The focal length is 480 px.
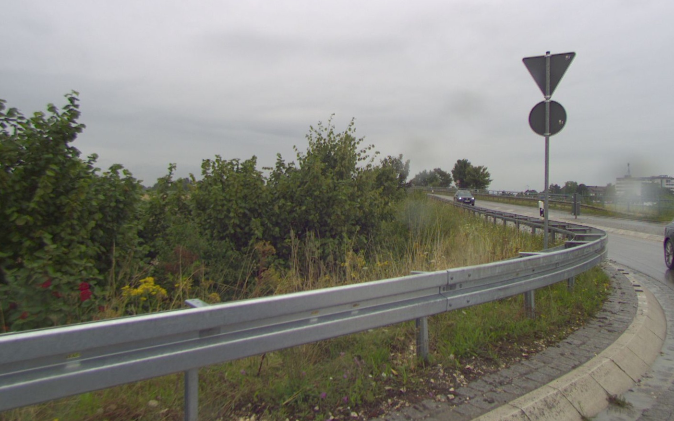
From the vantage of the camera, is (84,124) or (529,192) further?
(529,192)

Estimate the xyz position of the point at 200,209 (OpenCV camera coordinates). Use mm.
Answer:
(-2527, -19, 8764)

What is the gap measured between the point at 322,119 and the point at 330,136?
1.35ft

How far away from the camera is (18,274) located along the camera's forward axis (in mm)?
5292

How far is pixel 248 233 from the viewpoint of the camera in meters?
8.47

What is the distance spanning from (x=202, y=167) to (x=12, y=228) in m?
3.64

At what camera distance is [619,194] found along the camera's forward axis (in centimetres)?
4367

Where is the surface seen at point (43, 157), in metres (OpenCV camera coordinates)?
(-3.52, -0.60, 5.60)

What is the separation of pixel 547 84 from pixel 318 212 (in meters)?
4.52

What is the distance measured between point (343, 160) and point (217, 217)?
9.81ft

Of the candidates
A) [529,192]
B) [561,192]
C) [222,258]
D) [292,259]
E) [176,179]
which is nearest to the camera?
[222,258]

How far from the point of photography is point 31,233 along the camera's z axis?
17.4 ft

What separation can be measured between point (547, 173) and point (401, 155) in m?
41.9

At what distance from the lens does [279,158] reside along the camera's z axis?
32.1 ft

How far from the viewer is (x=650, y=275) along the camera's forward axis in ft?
31.5

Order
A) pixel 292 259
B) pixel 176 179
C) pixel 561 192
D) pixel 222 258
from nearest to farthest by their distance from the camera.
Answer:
1. pixel 222 258
2. pixel 292 259
3. pixel 176 179
4. pixel 561 192

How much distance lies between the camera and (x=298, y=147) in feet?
32.6

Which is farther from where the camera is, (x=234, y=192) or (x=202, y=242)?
(x=234, y=192)

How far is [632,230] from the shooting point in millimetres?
20098

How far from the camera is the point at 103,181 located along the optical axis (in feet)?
21.9

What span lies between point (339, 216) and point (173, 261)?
2.90m

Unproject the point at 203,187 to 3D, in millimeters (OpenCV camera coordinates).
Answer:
(-2535, -423, 8928)

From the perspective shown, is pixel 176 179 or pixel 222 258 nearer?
pixel 222 258
